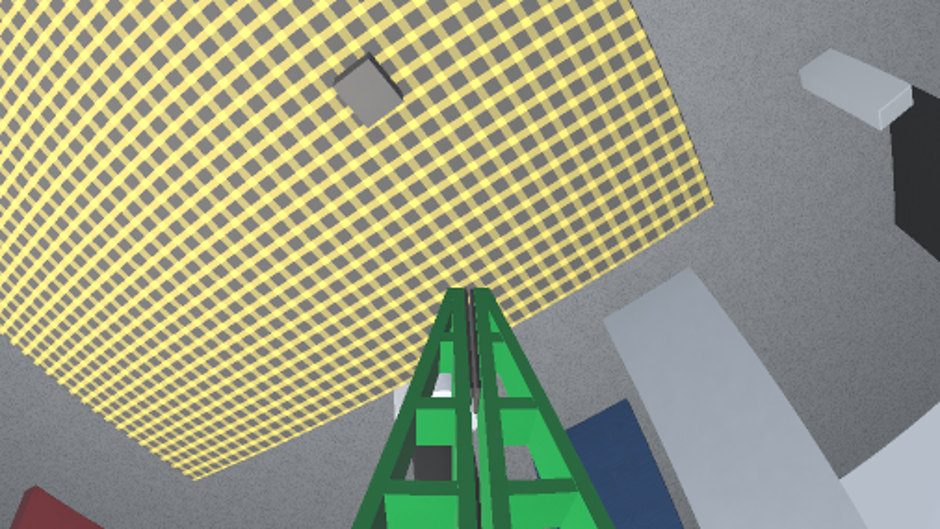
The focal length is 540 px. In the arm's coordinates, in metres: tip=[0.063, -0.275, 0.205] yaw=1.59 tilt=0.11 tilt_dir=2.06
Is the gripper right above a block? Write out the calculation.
Block: at (368, 90)
Going straight down, the gripper lands at: (410, 61)
Gap right in the image: about -0.028 m
Gap up in the image: about -0.013 m
Image right, in the arm's axes = (cos(yaw), sin(yaw)) = (cos(1.59), sin(1.59)) = (-0.019, 1.000)
Image up, in the arm's axes = (-sin(yaw), cos(yaw)) = (-1.000, -0.019)
Move = gap right * image right + gap up * image up = -0.028 * (-0.019, 1.000) + (-0.013) * (-1.000, -0.019) = (0.014, -0.028) m
New position = tip + move = (0.063, -0.275) + (0.014, -0.028) = (0.077, -0.303) m
Length of the move = sqrt(0.014^2 + (-0.028)^2) = 0.031 m
Lined up (within 0.02 m)? 0.031 >= 0.02, so no
